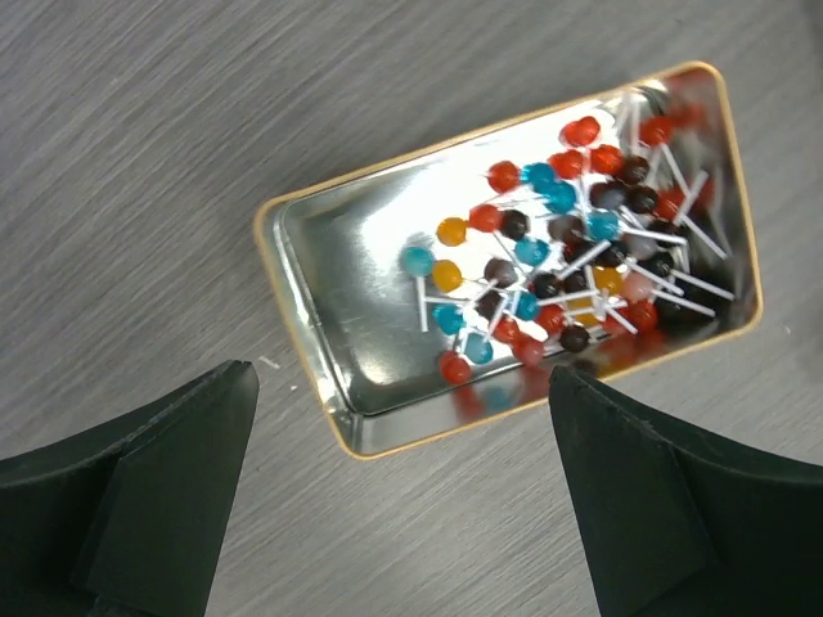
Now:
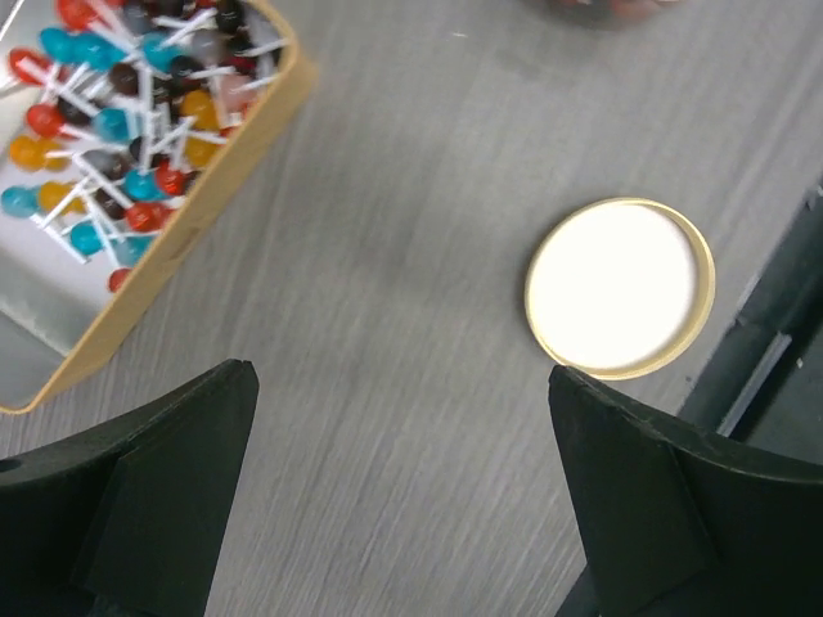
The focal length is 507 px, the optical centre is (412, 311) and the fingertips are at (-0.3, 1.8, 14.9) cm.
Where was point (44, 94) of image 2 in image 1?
[497, 198]
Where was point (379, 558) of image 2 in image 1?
out of view
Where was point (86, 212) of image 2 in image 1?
[464, 300]
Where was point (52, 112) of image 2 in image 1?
[496, 216]
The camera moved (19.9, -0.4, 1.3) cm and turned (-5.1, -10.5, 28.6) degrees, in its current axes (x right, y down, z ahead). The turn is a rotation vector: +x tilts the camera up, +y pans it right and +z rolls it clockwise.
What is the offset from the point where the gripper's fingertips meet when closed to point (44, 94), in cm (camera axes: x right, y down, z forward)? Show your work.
Match in image 1: (497, 198)
Lens distortion: small
Corrected for the turn = (497, 198) rotated by (5.1, 10.5, -28.6) degrees = (515, 93)
Shift in x = 515 - 44 = 471 px
Pixels from centre = 515 - 412 = 103 px
Depth = (focal length * move right - pixels from centre * move ahead) / shift = (507 * 19.9 - 103 * 1.3) / 471 = (10089.3 - 133.9) / 471 = 9955.4 / 471 = 21.1 cm
Right of the camera ≈ -15.5 cm
Down from the camera ≈ -9.2 cm
From the fingertips = (right, down, depth) - fingertips = (-15.5, -9.2, 21.1) - (-0.3, 1.8, 14.9) = (-15.2, -11.0, 6.2) cm
Is that point where the fingertips would close? no
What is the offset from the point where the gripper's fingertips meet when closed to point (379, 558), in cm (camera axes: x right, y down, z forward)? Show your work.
Match in image 1: out of view, so can't triangulate
Depth ≈ 28.4 cm
Right of the camera ≈ -1.9 cm
Down from the camera ≈ 14.0 cm
From the fingertips = (right, down, depth) - fingertips = (-1.9, 14.0, 28.4) - (-0.3, 1.8, 14.9) = (-1.6, 12.2, 13.5) cm
Is that point where the fingertips would close? no
